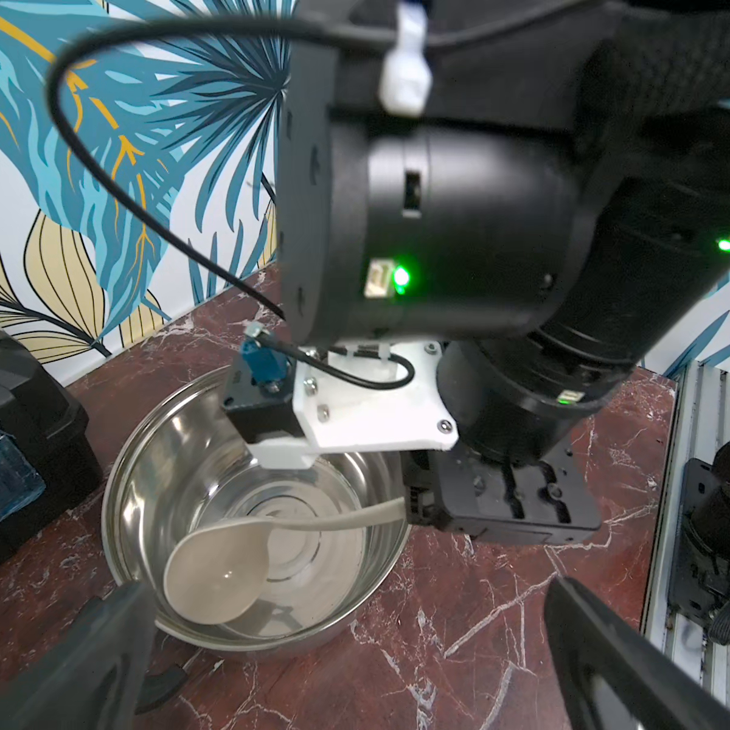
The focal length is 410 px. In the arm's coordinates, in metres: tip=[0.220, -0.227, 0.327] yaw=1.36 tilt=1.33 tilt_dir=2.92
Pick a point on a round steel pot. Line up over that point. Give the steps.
Round steel pot: at (188, 477)
Where the gripper would land: below the picture
Offset right in the picture ≈ -0.151 m
Offset up in the picture ≈ 0.207 m
Picture right, in the arm's axes = (cos(yaw), sin(yaw)) = (cos(1.36), sin(1.36)) = (0.209, 0.978)
Picture up, in the arm's axes = (-sin(yaw), cos(yaw)) = (-0.978, 0.209)
Move = offset right × picture right + offset up × picture up = -0.151 × (0.209, 0.978) + 0.207 × (-0.978, 0.209) = (-0.234, -0.104) m
New position = tip + move = (0.220, -0.227) + (-0.234, -0.104) = (-0.014, -0.331) m
Length of the move = √((-0.234)² + (-0.104)²) = 0.256 m
Already lined up (within 0.02 m)? 0.256 ≥ 0.02, so no
